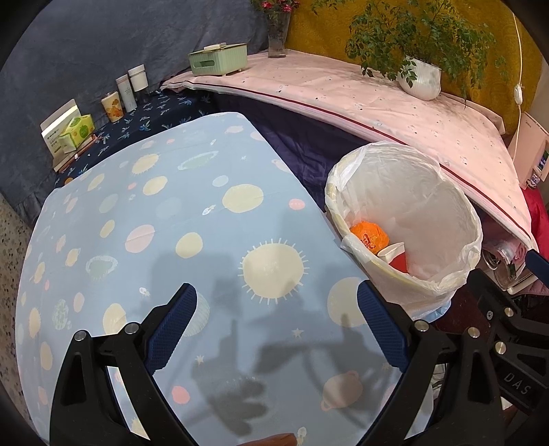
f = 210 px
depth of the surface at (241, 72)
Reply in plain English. The camera sees the surface at (241, 72) at a depth of 63.7 centimetres.
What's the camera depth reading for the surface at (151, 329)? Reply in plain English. The distance between the camera and the surface at (151, 329) comes out to 6.8 centimetres.
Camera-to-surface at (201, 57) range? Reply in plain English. Looking through the camera, the surface at (201, 57) is about 54.4 centimetres away.
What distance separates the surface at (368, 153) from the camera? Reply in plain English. The distance between the lens and the surface at (368, 153) is 30.5 centimetres.
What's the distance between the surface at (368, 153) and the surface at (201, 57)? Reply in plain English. The direct distance between the surface at (368, 153) and the surface at (201, 57) works out to 67.2 centimetres.
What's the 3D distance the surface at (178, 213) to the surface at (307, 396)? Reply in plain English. distance from the surface at (178, 213) to the surface at (307, 396) is roughly 25.9 centimetres
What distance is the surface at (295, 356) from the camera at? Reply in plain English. The distance between the camera and the surface at (295, 356) comes out to 15.6 centimetres.
